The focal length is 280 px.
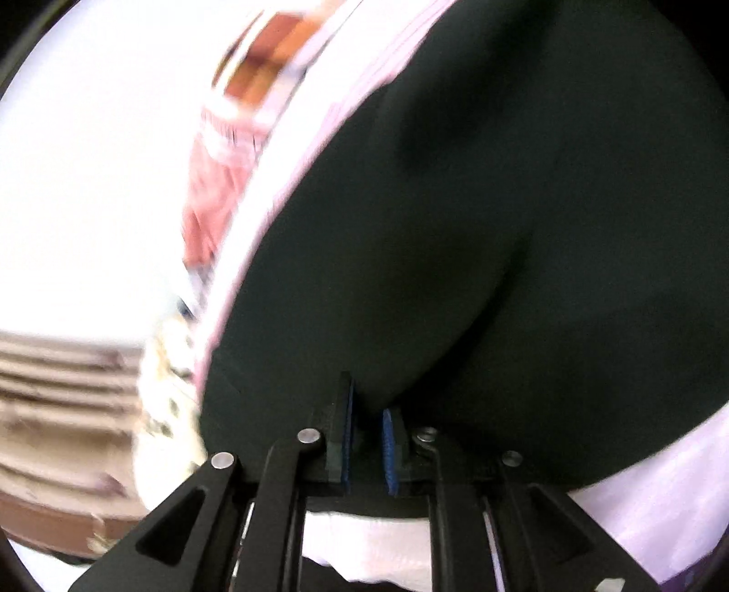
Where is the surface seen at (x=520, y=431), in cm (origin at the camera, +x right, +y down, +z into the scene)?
(5.6, 4.3, 8.1)

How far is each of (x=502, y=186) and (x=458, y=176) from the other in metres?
0.02

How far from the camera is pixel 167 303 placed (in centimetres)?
80.7

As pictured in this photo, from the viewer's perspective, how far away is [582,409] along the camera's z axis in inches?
2.70

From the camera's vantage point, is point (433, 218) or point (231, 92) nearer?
point (433, 218)

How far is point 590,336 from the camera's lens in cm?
7.1

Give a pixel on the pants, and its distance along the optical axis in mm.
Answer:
(501, 227), 95 mm

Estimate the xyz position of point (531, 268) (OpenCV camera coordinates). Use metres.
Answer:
(0.063, -0.015, 0.090)

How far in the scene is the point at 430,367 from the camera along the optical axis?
4.09 inches

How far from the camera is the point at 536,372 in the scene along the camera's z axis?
0.08 meters

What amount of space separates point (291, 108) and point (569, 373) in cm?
40.6

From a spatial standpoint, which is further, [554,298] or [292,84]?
[292,84]

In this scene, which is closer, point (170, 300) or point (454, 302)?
point (454, 302)

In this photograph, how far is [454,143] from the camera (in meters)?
0.10

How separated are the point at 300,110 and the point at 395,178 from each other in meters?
0.25

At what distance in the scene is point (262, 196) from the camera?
0.32 metres

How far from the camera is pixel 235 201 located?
1.436ft

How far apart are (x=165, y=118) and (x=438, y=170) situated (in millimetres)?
597
